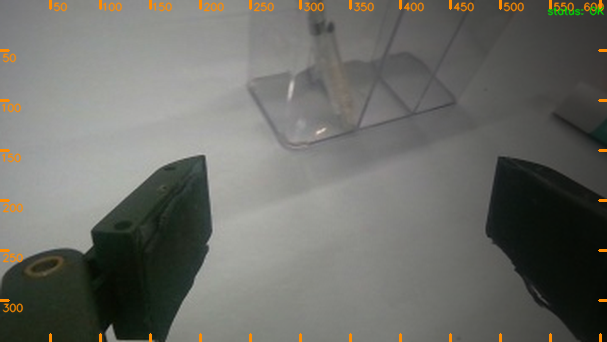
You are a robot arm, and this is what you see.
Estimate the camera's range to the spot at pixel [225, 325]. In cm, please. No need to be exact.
13 cm

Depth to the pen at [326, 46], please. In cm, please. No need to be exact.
15 cm

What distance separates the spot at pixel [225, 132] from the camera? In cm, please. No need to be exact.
19 cm

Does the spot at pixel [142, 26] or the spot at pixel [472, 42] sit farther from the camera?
The spot at pixel [142, 26]

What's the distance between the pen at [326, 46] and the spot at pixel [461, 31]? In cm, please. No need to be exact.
7 cm

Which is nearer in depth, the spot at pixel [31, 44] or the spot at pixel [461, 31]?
The spot at pixel [461, 31]

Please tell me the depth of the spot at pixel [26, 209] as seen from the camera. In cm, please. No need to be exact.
15 cm

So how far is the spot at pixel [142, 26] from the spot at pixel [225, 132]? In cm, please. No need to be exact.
11 cm

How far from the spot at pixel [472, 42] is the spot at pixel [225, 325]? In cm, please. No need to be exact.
18 cm

